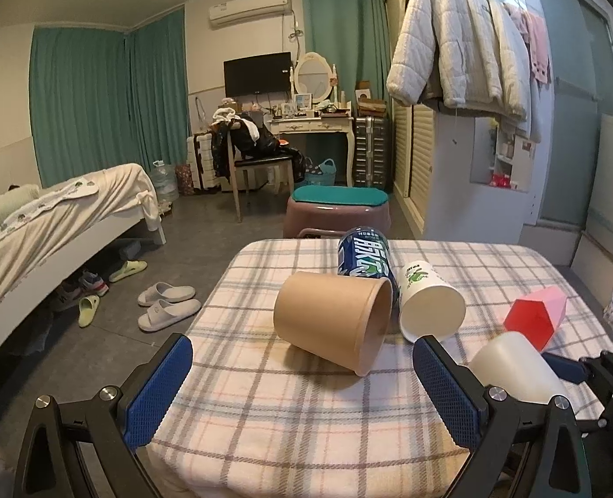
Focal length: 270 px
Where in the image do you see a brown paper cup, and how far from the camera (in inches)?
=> (334, 319), 8 in
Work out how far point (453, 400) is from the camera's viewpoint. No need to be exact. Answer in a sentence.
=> The picture puts point (453, 400) at a depth of 3 in.
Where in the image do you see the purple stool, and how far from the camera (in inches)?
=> (338, 212), 31 in
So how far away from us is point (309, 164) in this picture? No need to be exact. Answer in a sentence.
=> From where the picture was taken, point (309, 164) is about 83 in away.
